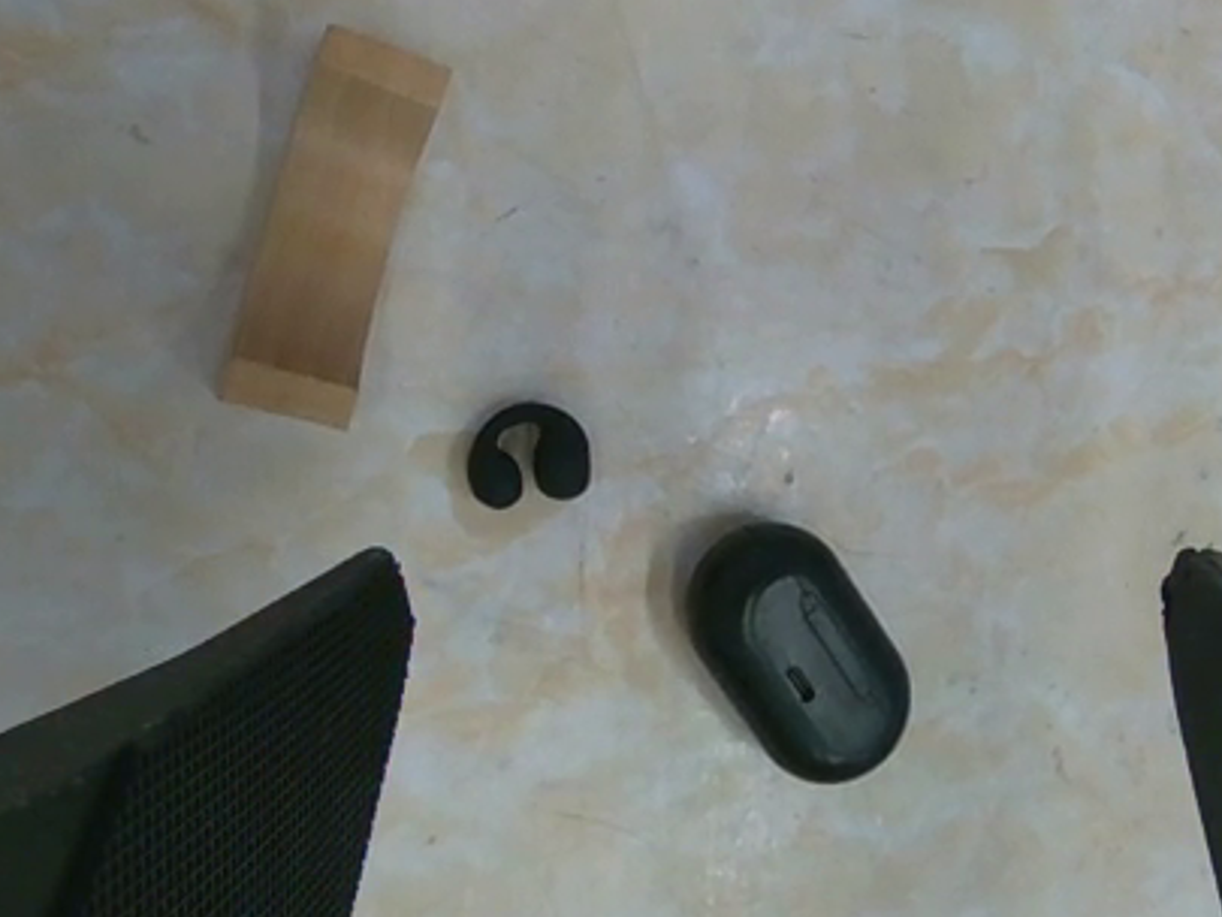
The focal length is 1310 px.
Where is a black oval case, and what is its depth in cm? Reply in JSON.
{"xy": [798, 650], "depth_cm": 29.5}
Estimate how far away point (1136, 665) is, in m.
0.364
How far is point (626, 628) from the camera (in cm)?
30.4
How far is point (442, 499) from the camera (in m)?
0.286
